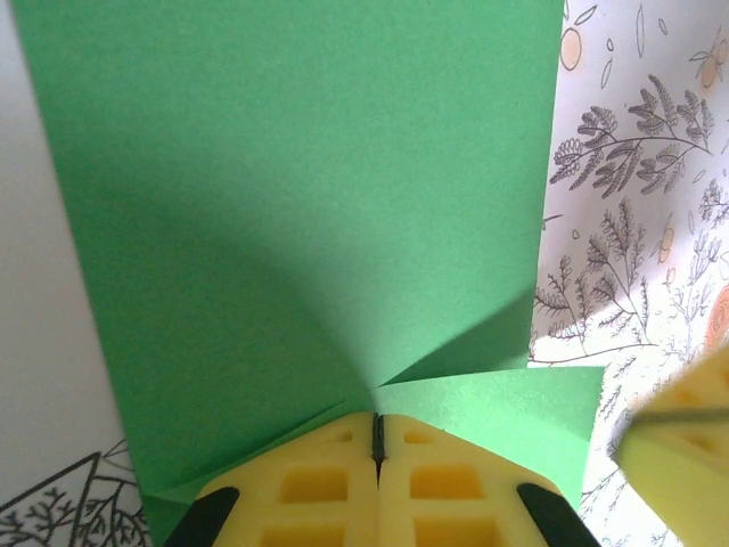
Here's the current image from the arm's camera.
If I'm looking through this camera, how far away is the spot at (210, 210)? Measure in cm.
6 centimetres
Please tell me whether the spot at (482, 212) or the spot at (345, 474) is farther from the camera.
the spot at (482, 212)
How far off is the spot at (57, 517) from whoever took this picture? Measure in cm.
6 centimetres
